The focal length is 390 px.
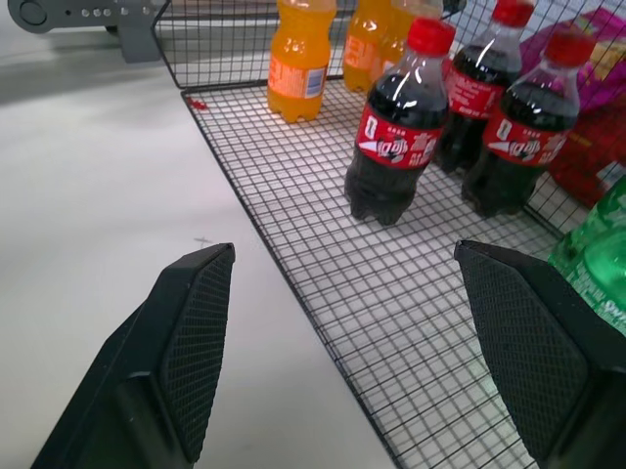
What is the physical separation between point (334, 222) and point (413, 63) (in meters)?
0.138

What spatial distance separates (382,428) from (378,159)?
0.185 meters

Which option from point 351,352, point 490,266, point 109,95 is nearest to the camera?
point 490,266

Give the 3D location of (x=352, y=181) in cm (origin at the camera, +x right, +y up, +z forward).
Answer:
(3.6, 4.3, 32.2)

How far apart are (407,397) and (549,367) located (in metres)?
0.188

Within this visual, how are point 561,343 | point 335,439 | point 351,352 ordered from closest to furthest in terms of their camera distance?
point 561,343
point 335,439
point 351,352

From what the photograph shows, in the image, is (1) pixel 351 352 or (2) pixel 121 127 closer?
(1) pixel 351 352

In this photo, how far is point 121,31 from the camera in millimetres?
440

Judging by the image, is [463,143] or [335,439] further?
[463,143]

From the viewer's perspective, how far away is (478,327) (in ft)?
0.300

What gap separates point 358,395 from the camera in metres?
0.231

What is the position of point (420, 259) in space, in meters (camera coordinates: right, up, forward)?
(0.092, -0.022, 0.320)

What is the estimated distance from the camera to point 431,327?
27.4 centimetres

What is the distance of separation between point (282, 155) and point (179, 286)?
12.83 inches

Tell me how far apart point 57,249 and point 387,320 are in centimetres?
23.7

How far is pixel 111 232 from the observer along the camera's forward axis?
0.286 meters

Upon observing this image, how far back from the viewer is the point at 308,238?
315mm

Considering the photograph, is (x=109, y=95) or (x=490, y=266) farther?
(x=109, y=95)

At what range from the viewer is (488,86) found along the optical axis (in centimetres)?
33.5

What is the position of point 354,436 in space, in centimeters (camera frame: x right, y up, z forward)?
(2.5, -11.4, 21.5)

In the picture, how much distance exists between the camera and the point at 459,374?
25.2 cm

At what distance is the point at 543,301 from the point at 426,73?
232 mm

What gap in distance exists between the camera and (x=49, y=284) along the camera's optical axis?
9.75 inches
